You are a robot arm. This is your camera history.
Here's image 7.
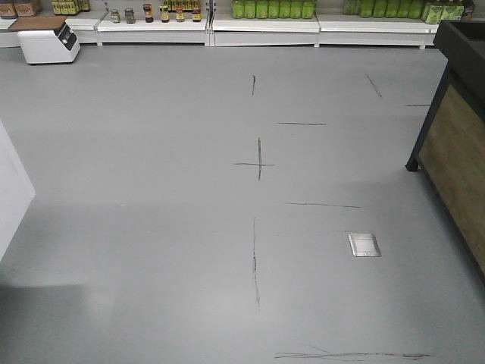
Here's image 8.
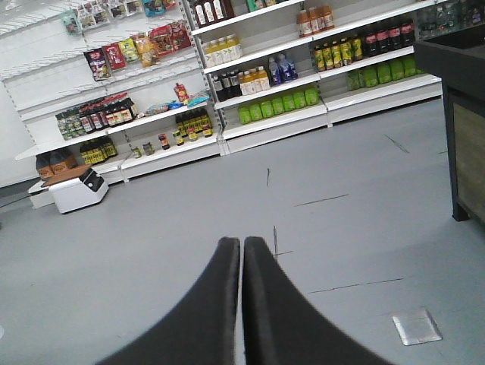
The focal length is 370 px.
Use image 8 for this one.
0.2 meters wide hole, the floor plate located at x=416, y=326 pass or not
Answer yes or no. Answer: yes
